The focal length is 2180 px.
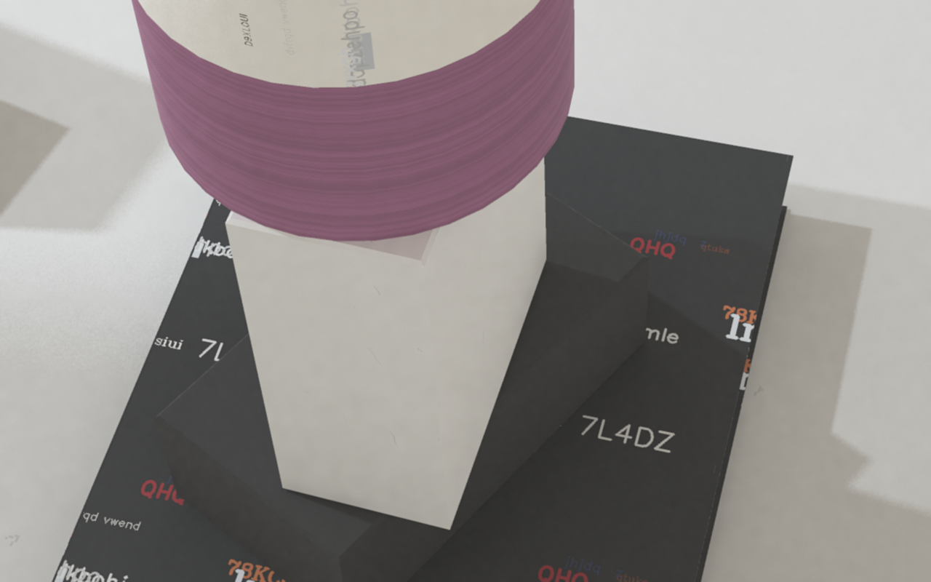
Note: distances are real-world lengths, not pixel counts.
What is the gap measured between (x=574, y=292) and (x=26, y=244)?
16.1 centimetres

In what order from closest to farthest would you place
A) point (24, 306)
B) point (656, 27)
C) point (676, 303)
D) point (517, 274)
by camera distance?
1. point (517, 274)
2. point (676, 303)
3. point (24, 306)
4. point (656, 27)

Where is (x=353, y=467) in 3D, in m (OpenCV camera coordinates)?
(-0.022, 0.035, 0.435)

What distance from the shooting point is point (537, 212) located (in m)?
0.461

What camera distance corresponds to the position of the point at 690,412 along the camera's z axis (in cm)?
49.8

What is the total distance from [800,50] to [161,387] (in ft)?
0.659

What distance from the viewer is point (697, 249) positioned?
52.6 cm

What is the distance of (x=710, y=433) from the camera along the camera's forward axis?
49.5 cm

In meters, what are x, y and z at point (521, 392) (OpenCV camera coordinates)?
(0.012, 0.022, 0.468)

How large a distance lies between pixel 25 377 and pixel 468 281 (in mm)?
171

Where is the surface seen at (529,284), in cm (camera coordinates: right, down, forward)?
(1.4, -0.1, 47.1)

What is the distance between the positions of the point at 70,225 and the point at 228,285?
0.205 ft

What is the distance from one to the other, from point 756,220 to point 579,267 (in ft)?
0.220

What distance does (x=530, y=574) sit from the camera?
476mm

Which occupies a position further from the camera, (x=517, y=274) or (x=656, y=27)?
(x=656, y=27)

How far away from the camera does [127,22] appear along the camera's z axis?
60.7 centimetres

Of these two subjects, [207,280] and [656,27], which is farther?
[656,27]

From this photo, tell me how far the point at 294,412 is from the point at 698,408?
114 millimetres

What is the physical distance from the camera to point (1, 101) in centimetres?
59.2

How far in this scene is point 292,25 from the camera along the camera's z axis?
0.331 metres

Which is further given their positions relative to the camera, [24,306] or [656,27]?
[656,27]

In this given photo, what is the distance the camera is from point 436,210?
0.371 metres

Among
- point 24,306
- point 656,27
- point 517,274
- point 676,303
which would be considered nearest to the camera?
point 517,274
